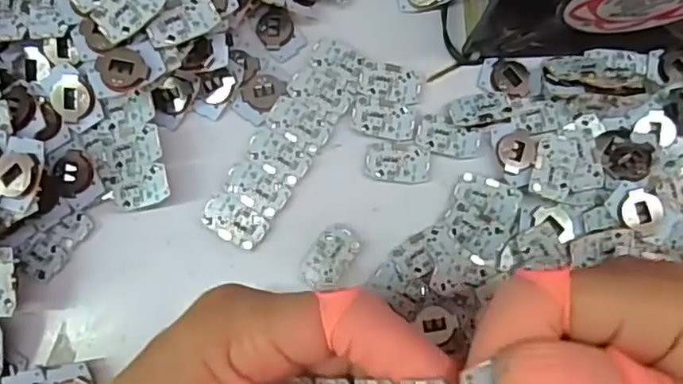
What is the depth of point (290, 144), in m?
0.28
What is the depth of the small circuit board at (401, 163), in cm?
28.0
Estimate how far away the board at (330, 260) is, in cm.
27.3
